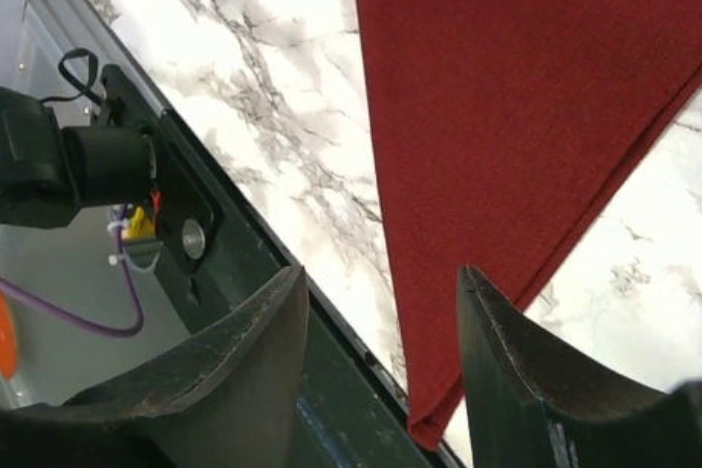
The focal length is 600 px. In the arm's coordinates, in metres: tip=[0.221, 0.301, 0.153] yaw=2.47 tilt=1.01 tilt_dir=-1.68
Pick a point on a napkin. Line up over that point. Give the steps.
Napkin: at (554, 32)
Spot straight below the gripper: (600, 227)
Error right in the image ≈ -0.019 m
Error up in the image ≈ 0.083 m
Image right, in the arm's axes = (cos(yaw), sin(yaw)) = (cos(2.47), sin(2.47)) = (-0.783, 0.622)
Image up, in the arm's axes = (-sin(yaw), cos(yaw)) = (-0.622, -0.783)
Move = error right × image right + error up × image up = -0.019 × (-0.783, 0.622) + 0.083 × (-0.622, -0.783) = (-0.037, -0.077) m
Goal = tip + move = (0.221, 0.301) + (-0.037, -0.077) = (0.184, 0.224) m
Distance to move = √((-0.037)² + (-0.077)²) = 0.085 m
Already lined up (within 0.02 m)? 0.085 ≥ 0.02, so no
